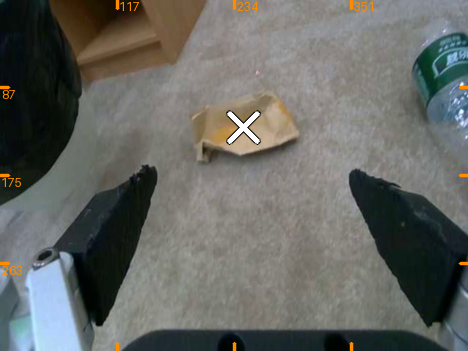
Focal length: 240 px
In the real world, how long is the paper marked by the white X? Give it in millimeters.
The longest visible dimension of the paper marked by the white X is 162 mm.
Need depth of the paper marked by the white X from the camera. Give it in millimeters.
Judging by eye, the paper marked by the white X is 377 mm from the camera.
